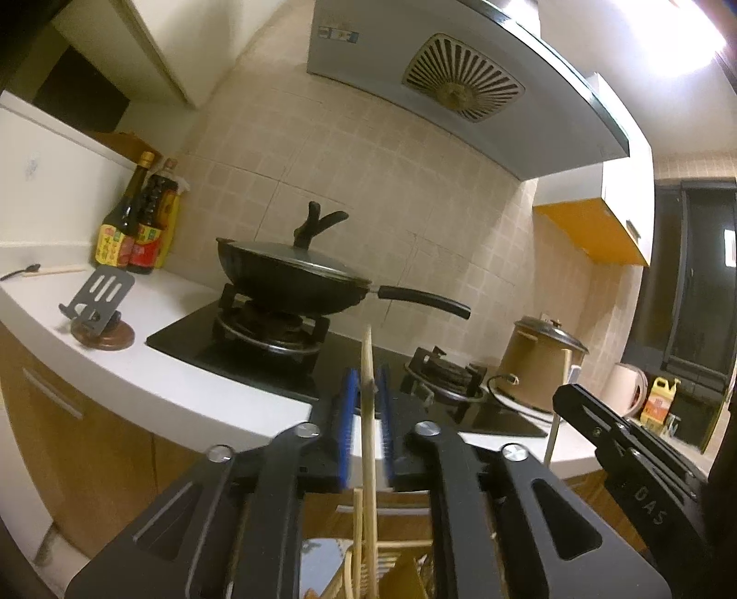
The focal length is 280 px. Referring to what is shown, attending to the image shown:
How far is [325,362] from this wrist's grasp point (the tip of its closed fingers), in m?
0.380

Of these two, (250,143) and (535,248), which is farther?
(535,248)

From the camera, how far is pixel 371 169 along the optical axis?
0.790 m

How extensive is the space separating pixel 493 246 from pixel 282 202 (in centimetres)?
71.9

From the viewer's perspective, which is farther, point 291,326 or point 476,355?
point 476,355

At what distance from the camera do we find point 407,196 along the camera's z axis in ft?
2.721

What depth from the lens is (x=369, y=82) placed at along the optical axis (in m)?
0.700

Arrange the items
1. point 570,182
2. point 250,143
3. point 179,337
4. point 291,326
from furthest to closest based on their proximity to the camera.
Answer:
point 570,182, point 250,143, point 291,326, point 179,337

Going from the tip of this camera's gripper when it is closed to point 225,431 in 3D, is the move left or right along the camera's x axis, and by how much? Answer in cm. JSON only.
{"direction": "left", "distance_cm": 13.3}

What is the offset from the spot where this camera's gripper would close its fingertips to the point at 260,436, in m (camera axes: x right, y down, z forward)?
(-0.099, 0.087, 0.100)

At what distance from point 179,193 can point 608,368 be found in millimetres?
1817

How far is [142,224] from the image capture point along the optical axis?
0.483 metres

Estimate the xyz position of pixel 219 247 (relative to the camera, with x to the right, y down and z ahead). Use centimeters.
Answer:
(-25.8, -10.0, 43.7)

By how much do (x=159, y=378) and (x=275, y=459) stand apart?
0.834ft

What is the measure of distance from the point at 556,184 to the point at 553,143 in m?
0.271

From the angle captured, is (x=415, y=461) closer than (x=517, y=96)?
Yes

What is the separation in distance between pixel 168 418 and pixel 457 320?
883mm

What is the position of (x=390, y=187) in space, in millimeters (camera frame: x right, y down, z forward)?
(69, -360, 813)

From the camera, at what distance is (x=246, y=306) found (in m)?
0.506

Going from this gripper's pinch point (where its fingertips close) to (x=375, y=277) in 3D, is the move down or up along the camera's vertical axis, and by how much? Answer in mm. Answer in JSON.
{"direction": "up", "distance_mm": 118}

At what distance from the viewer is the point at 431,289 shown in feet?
2.936

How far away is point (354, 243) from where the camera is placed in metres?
0.817

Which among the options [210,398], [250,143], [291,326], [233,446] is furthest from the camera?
[250,143]

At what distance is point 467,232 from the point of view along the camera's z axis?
895 mm

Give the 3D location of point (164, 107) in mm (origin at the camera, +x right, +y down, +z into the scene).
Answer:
(-664, -644, 566)

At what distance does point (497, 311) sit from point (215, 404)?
38.00 inches

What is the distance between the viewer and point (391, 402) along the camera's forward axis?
9.3 cm
